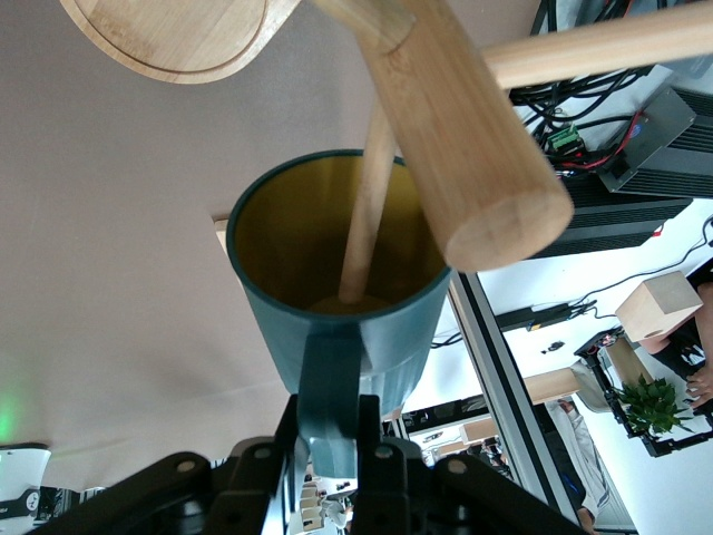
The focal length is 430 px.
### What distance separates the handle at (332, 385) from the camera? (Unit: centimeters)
12.6 cm.

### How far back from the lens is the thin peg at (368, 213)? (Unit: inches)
5.4 in.

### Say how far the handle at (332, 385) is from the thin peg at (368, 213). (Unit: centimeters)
5.4 cm.

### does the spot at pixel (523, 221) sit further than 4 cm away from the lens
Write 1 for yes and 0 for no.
1

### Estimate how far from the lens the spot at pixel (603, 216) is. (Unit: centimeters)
59.3 cm.

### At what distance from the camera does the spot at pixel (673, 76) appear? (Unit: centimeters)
47.1 cm.

